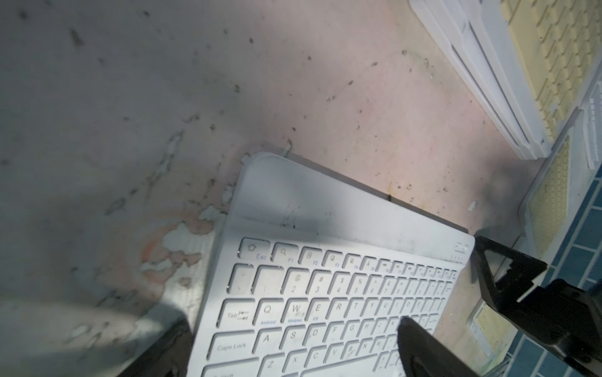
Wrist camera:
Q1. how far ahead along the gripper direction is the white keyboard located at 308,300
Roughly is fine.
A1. 1 inch

